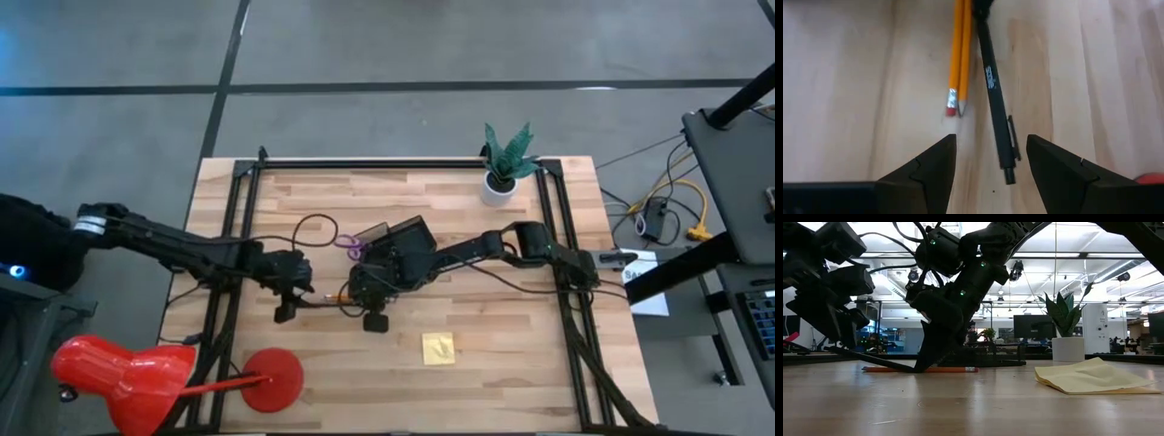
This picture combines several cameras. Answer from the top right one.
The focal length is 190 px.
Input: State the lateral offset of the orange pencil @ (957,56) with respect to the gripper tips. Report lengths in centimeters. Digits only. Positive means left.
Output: 2.5
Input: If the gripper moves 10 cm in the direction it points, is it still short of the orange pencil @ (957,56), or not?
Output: no
